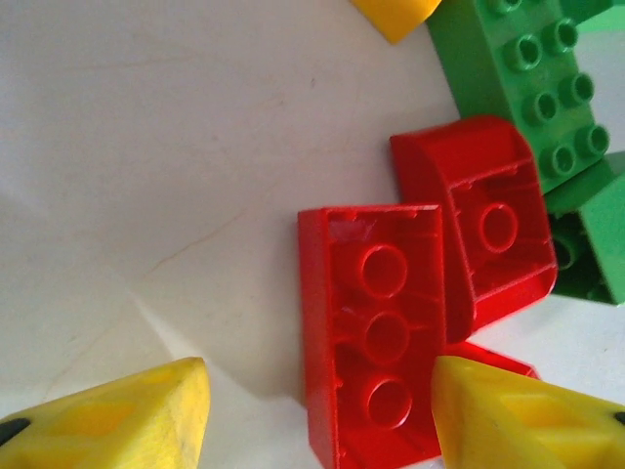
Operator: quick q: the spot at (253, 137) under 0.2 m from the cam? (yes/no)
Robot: Yes.
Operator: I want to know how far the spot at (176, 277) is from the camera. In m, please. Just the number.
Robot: 0.095
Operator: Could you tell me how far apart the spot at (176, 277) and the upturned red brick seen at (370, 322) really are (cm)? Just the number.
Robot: 4.9
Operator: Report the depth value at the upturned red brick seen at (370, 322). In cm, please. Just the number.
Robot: 9.0
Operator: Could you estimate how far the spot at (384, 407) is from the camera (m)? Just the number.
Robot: 0.093
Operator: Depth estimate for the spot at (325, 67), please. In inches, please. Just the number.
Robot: 4.2
